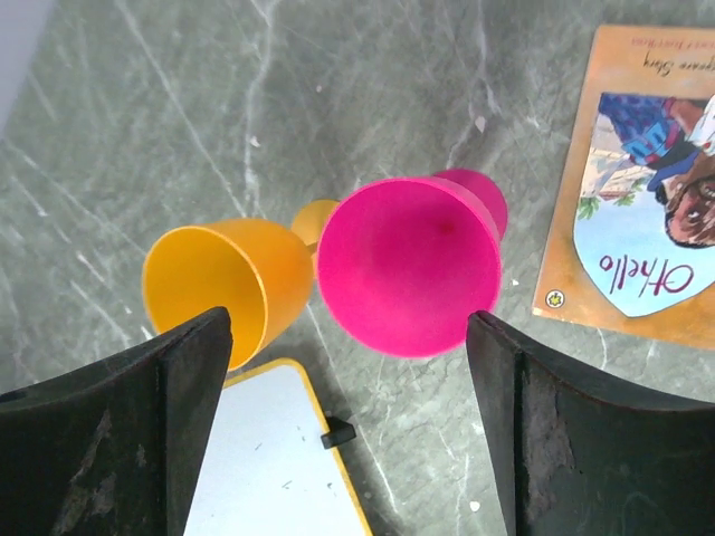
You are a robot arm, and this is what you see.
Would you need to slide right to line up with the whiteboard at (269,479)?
No.
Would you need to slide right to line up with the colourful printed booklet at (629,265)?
Yes.
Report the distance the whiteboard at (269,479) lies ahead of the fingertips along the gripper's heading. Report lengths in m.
0.020 m.
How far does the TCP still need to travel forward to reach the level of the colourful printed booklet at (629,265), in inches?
4.4 in.
